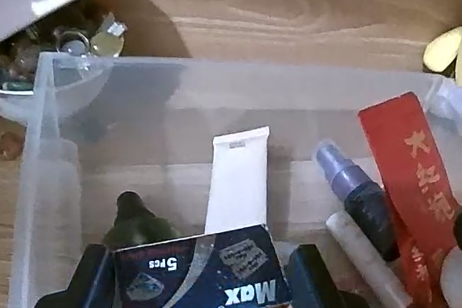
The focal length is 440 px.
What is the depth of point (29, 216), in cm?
14.0
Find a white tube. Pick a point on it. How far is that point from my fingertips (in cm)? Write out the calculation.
Where the fingertips would meet: pixel (202, 259), depth ≈ 13.1 cm
White tube: pixel (237, 197), depth ≈ 22.5 cm
Ahead = object depth - fingertip depth = 22.5 - 13.1 = 9.4 cm
Right of the fingertips ≈ 1.8 cm
Down from the fingertips ≈ -0.8 cm
Total distance = √(ahead² + right² + down²) = √(9.4² + 1.8² + (-0.8)²) = 9.6 cm
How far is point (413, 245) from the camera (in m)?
0.203
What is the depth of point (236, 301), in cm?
11.7
